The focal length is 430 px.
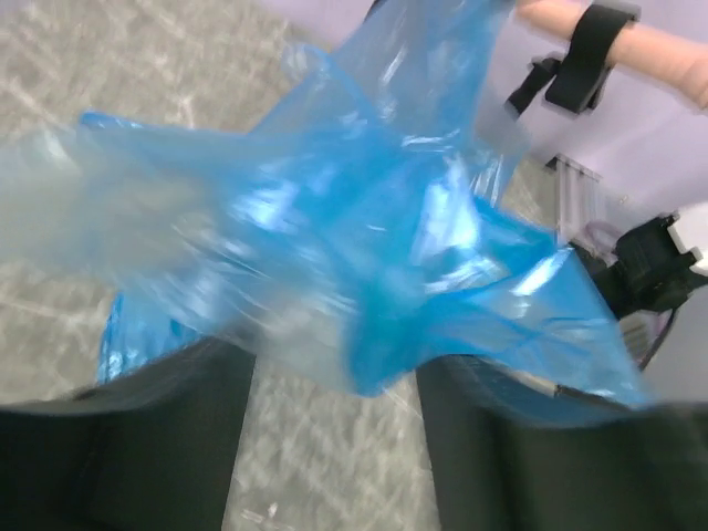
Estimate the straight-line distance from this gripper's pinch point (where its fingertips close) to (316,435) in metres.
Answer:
0.242

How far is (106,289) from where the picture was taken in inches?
13.90

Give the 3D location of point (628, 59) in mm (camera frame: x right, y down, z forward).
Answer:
(254, -192, 393)

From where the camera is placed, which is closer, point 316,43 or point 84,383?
point 84,383

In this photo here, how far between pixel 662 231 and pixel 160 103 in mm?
550

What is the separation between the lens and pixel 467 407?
78 mm

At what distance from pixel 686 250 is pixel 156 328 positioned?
1.633 ft

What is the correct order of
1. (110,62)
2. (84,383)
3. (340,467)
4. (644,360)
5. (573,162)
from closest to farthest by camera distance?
(84,383) → (340,467) → (110,62) → (644,360) → (573,162)

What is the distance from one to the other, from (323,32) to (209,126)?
295 mm

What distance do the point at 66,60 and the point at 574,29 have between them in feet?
1.689

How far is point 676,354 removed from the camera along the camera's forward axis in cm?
58.6

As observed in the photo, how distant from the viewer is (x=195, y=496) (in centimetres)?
9.0

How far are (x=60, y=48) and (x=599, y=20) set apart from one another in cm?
54.2

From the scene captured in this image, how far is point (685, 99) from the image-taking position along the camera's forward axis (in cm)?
37.5

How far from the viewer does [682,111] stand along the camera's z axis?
0.625 meters

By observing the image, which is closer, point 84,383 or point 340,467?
point 84,383

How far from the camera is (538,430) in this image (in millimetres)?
49

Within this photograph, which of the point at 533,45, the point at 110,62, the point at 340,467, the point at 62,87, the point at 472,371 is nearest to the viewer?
the point at 472,371

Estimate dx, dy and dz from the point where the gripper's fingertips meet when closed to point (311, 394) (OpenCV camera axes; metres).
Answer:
(-0.030, 0.091, 0.223)

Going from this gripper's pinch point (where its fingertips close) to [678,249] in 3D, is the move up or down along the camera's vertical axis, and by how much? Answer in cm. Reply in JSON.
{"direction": "up", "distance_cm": 3.6}

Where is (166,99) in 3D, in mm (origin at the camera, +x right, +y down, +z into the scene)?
(-206, -187, 475)

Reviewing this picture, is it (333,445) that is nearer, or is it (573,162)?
(333,445)

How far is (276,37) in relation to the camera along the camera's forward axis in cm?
60.7

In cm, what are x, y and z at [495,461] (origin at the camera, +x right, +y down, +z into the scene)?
(2.1, 2.8, 6.3)

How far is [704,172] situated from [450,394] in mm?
821

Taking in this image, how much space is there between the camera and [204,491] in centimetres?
9.5

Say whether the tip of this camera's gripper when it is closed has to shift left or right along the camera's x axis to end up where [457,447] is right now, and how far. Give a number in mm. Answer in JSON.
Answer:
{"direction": "right", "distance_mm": 27}
